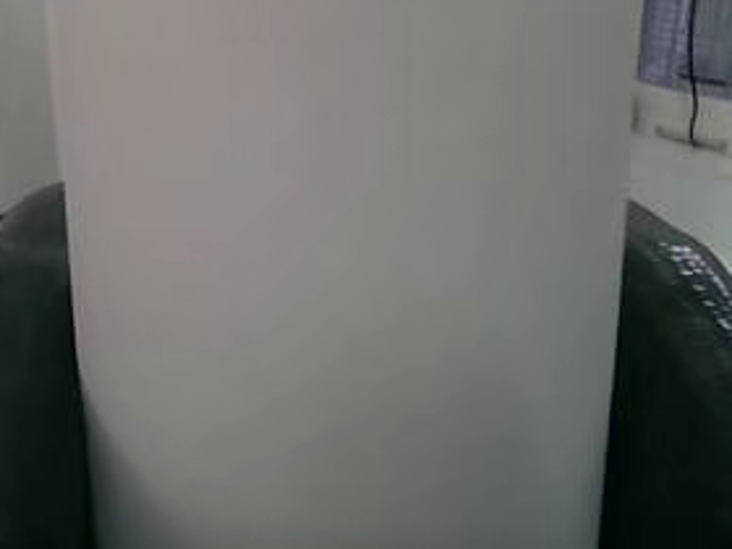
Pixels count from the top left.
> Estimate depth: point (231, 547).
The estimated depth of point (231, 547) from the camera is 2.5 inches.
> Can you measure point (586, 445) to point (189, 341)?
The actual distance between point (586, 445) and point (189, 341) is close to 1.0 inches.
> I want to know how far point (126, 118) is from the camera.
The camera sees point (126, 118) at a depth of 2.3 inches.
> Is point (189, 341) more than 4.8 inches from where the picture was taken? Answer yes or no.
no
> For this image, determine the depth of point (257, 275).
Point (257, 275) appears at a camera distance of 2.3 inches.
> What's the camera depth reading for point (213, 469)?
From where the picture was taken, point (213, 469) is about 2.5 inches away.
